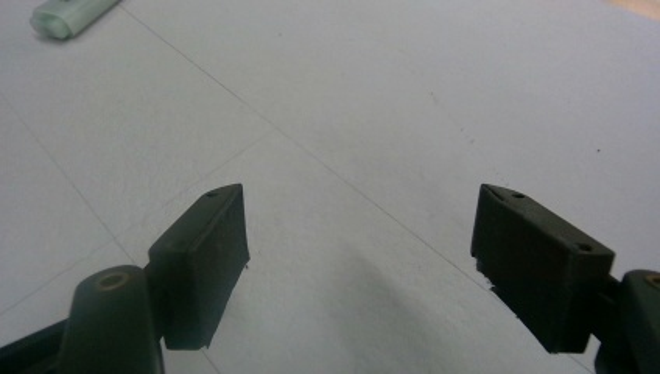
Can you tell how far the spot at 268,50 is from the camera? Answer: approximately 0.227 meters
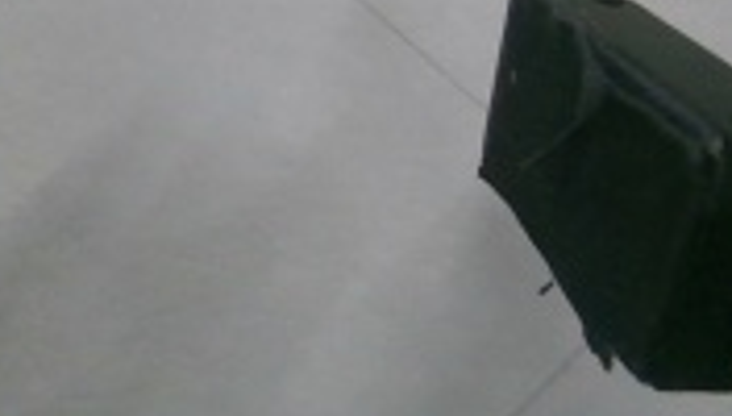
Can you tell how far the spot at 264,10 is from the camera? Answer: approximately 0.136 meters
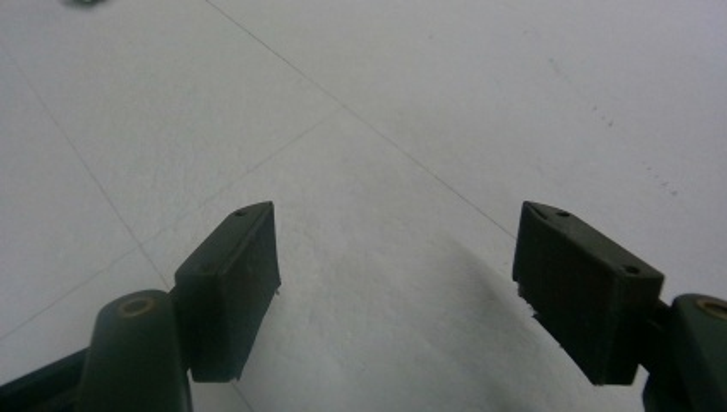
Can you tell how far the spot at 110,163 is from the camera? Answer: approximately 0.147 meters
